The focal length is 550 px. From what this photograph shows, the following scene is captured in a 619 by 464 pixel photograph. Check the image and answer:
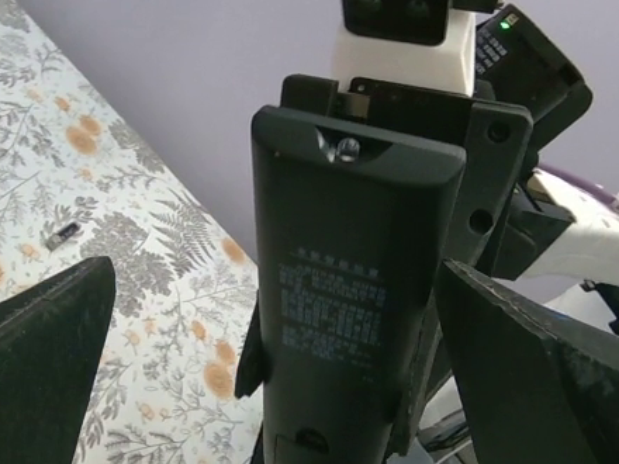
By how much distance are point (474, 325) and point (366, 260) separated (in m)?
0.03

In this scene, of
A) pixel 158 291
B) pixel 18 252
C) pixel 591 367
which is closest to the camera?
pixel 591 367

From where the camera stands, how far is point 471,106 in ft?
0.67

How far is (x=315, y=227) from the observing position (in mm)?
129

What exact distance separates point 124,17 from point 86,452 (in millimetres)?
548

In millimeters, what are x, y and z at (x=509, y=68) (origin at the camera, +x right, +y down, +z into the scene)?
(97, -79, 267)

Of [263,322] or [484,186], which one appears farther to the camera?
[484,186]

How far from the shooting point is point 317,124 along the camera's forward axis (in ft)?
0.40

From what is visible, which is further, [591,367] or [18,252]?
[18,252]

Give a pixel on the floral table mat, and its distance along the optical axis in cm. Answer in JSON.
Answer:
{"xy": [9, 142], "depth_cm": 50.6}

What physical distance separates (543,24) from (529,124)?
1.731 ft

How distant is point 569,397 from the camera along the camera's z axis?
0.09 meters

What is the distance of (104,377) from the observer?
0.44 metres

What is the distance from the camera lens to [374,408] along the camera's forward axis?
171mm

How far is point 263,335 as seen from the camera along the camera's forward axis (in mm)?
169

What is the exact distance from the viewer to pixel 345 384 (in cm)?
16.6

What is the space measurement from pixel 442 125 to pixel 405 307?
0.318 feet

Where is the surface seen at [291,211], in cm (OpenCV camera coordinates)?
(-0.4, -0.5, 12.8)
